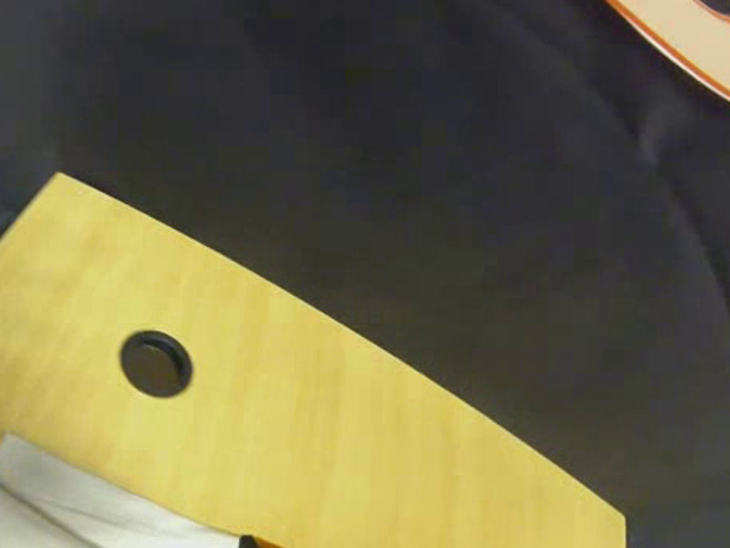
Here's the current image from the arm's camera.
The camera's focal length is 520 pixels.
At what distance from the camera does the spot at <246, 15> appear? 27.7 centimeters.
What's the spatial distance between the spot at <24, 241> and the spot at <448, 521>? 48.7 centimeters.
Please tell me the depth of the spot at <190, 146> as seen from the camera. 36.7 centimeters.
